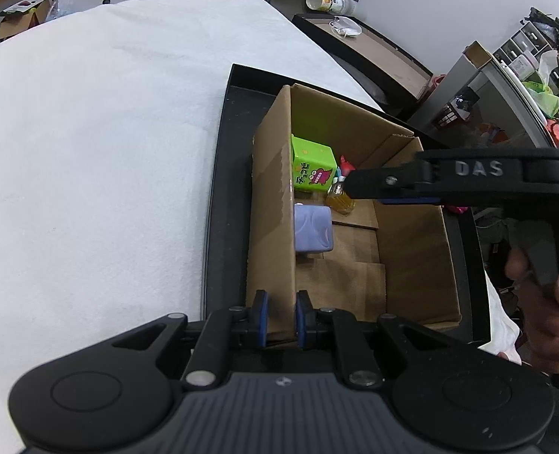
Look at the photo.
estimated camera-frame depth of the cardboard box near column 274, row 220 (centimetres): 17.8
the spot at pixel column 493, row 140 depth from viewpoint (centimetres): 57.0
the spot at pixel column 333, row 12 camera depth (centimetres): 66.0
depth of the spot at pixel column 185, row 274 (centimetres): 21.9
